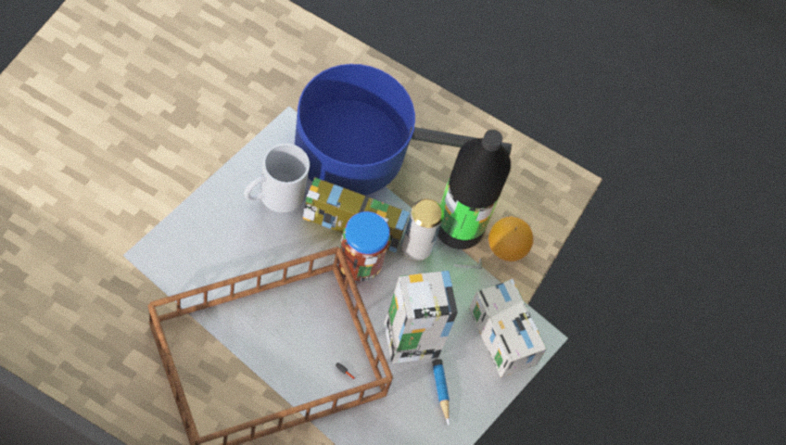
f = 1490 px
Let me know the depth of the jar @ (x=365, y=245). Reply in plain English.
The camera is separated from the jar @ (x=365, y=245) by 2.40m.
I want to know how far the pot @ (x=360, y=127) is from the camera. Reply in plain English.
The pot @ (x=360, y=127) is at a depth of 2.63m.
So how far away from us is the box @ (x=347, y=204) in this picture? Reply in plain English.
The z-distance from the camera to the box @ (x=347, y=204) is 2.47m.
